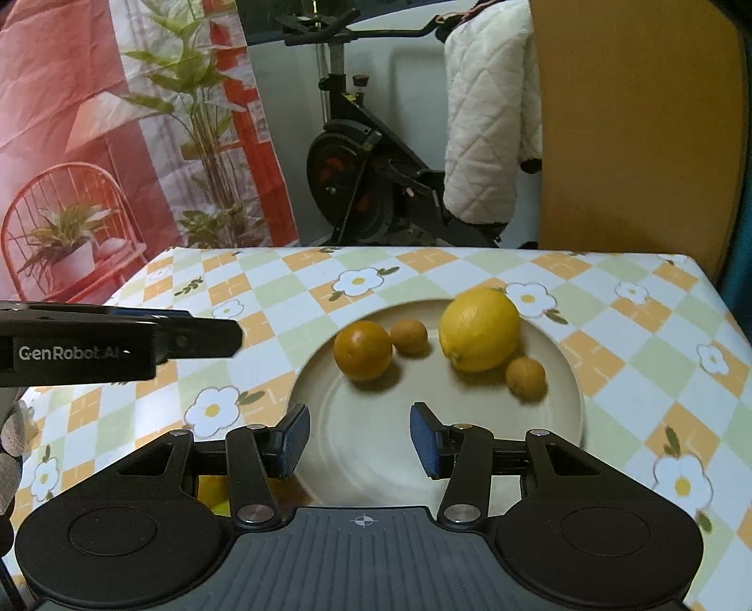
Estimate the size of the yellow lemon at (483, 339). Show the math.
Actual size ≈ 5.6 cm
Edges: (462, 293), (495, 366)
Size in pixels = √((495 − 462)² + (366 − 293)²) = 80 px
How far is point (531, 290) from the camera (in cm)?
31.6
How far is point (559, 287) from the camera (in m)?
0.31
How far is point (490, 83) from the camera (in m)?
0.49
